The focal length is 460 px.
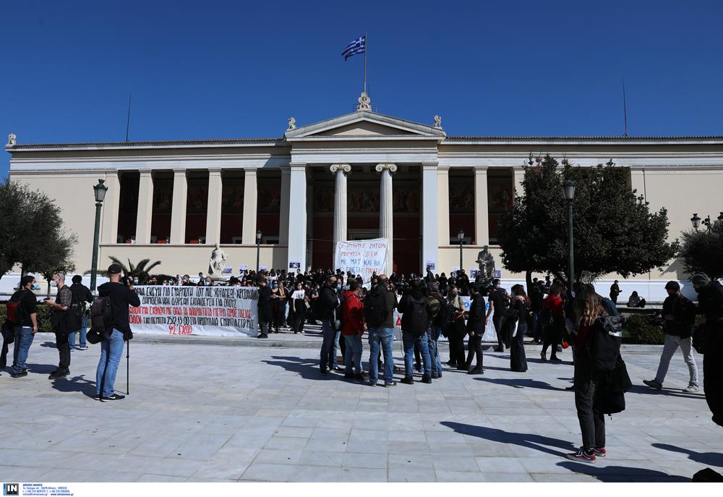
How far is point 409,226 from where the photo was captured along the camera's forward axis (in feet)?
127

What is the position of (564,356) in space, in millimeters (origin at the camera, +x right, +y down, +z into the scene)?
(4924, 2616, 11227)

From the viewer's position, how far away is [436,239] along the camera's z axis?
106 feet

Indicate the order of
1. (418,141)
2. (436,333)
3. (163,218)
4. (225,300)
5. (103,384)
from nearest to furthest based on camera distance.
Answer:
(103,384)
(436,333)
(225,300)
(418,141)
(163,218)

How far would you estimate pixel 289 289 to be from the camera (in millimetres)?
15180

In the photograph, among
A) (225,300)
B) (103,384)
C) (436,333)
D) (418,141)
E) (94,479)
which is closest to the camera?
(94,479)

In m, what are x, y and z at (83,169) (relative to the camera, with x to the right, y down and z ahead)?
(-22.02, -6.24, 36.62)

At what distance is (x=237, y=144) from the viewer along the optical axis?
35281 millimetres

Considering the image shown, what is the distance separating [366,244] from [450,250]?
1472cm

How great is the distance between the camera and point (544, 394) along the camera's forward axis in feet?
23.8

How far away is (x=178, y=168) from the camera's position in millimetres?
36031

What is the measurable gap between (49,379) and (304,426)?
200 inches

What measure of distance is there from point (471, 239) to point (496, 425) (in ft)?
106

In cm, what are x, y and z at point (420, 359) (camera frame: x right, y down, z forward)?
(120, 227, 941)

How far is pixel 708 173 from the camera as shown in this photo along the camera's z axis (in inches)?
1296

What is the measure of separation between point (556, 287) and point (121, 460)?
27.1 ft

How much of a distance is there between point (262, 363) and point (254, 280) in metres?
7.26

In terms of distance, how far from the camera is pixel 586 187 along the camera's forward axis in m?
21.2

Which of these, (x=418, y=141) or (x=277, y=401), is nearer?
(x=277, y=401)

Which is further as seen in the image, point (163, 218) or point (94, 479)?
point (163, 218)

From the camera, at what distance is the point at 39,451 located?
14.1 ft

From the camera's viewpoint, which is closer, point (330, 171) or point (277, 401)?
point (277, 401)

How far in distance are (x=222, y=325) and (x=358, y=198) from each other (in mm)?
26639
